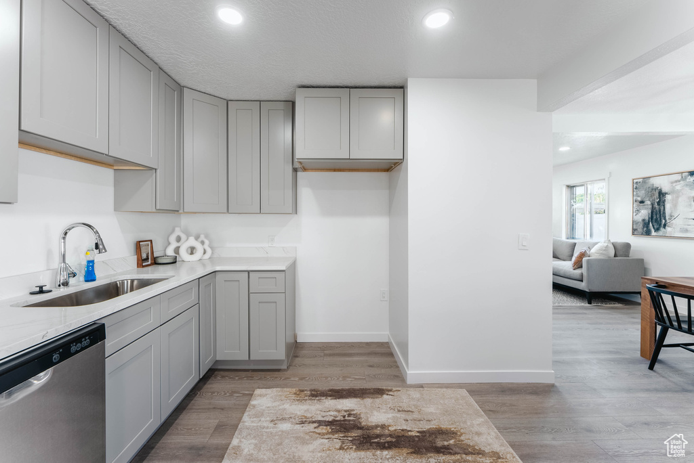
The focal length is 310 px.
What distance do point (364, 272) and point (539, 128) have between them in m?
1.97

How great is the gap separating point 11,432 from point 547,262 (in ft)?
9.85

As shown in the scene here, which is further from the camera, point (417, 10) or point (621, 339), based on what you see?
point (621, 339)

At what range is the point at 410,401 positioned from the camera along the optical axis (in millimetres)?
2154

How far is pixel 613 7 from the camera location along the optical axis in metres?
1.62

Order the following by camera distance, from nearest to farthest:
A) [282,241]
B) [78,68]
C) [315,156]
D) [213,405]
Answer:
[78,68] → [213,405] → [315,156] → [282,241]

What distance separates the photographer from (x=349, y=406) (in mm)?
2076

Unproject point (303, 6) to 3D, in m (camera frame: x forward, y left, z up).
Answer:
(1.62, 0.22, 1.17)

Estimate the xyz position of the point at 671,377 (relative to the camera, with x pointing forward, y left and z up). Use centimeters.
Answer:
(248, -257, -116)

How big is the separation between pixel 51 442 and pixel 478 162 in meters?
2.72

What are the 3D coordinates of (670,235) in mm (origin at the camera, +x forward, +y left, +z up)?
(4492, -4648, -63)

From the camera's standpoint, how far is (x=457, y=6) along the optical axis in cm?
162

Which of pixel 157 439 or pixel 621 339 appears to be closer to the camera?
pixel 157 439

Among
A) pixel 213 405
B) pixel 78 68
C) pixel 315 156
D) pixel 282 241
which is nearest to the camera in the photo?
pixel 78 68

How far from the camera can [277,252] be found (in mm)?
3236

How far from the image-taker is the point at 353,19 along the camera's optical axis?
173 centimetres

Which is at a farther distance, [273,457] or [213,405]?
[213,405]

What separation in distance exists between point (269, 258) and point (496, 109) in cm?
238

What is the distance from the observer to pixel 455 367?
2461 mm

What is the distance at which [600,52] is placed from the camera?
74.0 inches

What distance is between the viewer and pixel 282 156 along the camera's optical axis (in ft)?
9.50

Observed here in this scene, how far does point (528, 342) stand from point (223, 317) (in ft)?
8.01

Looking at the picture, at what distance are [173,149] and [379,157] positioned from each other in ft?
5.35
